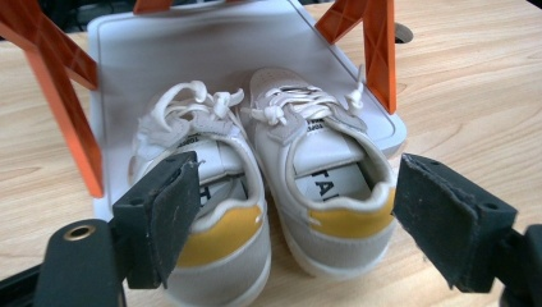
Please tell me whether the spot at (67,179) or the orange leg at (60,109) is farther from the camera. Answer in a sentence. Between the orange leg at (60,109) and the spot at (67,179), the one that lies farther from the camera is the spot at (67,179).
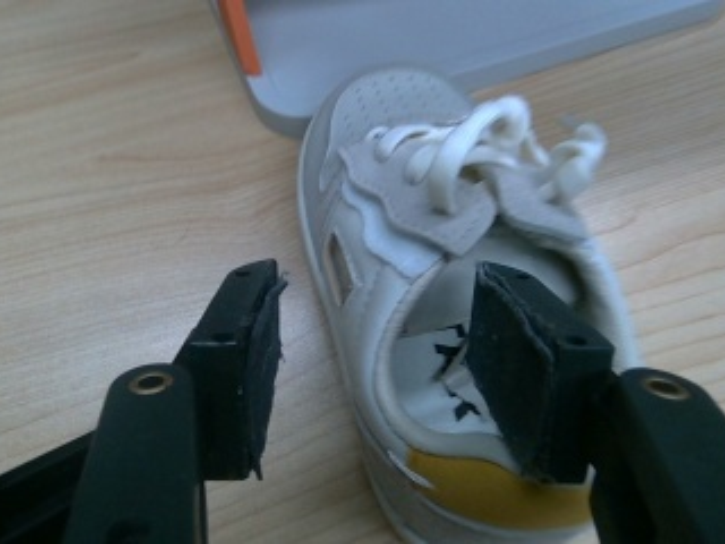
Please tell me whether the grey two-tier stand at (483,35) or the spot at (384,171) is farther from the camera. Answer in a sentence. Between the spot at (384,171) and the grey two-tier stand at (483,35), the one that lies farther from the camera is the grey two-tier stand at (483,35).
